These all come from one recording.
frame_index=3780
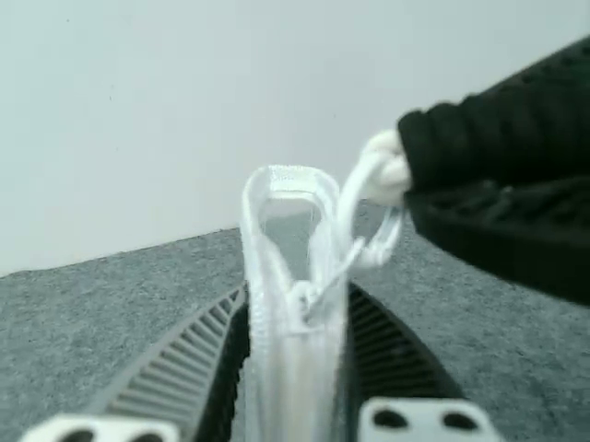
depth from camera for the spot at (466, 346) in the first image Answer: 32.4 centimetres
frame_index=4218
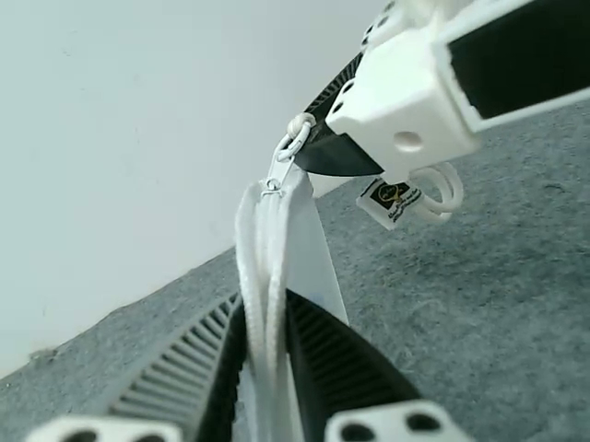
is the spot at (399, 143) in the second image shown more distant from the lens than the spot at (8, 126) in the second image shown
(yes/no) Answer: no
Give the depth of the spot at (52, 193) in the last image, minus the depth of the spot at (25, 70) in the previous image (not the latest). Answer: 8.4 centimetres
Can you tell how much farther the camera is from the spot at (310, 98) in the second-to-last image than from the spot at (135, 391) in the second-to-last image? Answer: 42.1 centimetres
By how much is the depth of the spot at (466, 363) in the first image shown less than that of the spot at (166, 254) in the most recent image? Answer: 25.0 centimetres
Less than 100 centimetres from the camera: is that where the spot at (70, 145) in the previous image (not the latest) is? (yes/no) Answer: yes
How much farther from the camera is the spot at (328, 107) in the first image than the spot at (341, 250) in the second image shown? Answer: 12.1 centimetres
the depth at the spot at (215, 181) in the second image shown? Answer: 54.2 centimetres
